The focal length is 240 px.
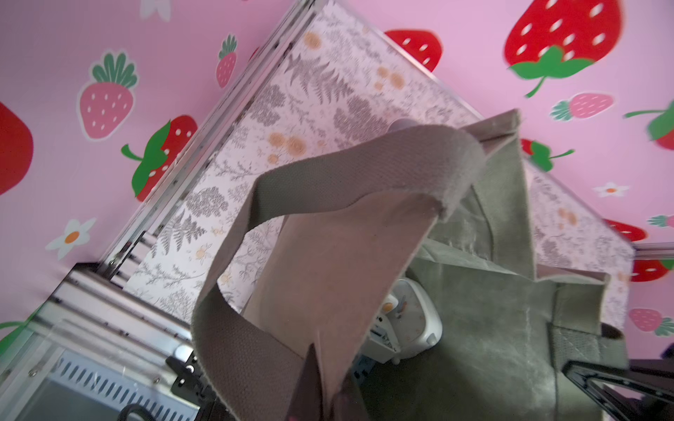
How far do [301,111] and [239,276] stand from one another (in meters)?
0.328

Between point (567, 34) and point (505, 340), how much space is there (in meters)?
0.527

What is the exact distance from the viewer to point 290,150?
1.544 feet

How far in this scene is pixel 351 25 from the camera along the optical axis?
54.3 cm

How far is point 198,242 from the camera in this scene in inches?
16.26

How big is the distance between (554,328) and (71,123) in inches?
20.94

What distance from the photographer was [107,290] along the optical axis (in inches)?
14.73

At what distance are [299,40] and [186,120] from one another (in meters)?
0.288

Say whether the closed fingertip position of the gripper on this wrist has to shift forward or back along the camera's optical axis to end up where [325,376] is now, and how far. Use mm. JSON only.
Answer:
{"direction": "back", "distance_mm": 19}

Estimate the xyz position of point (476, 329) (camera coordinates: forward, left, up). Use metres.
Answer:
(0.253, -0.159, -0.112)

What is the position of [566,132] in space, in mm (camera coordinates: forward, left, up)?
(569, -575, 195)

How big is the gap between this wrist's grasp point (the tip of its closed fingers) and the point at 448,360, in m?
0.242

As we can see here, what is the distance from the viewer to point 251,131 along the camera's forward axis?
459 millimetres

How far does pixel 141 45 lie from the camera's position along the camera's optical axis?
291mm

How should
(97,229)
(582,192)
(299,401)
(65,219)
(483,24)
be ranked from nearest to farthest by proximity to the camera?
(299,401), (65,219), (97,229), (483,24), (582,192)

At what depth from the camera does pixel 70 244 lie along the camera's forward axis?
0.337 meters

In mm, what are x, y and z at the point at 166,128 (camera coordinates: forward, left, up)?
(388, 268, 140)

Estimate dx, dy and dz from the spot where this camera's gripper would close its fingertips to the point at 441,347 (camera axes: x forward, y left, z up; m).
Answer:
(0.183, -0.132, -0.092)

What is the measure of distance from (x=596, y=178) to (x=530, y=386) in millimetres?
726

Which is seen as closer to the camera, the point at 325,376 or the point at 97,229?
the point at 325,376

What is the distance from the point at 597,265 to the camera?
2.026ft

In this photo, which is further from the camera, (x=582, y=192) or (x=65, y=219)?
(x=582, y=192)

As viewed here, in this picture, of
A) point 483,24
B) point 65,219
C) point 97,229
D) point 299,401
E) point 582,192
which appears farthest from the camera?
point 582,192

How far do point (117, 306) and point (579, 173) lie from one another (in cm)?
109.2

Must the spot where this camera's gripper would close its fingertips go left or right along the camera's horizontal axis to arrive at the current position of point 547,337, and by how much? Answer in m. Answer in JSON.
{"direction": "right", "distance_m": 0.203}

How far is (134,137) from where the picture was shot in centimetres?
34.2
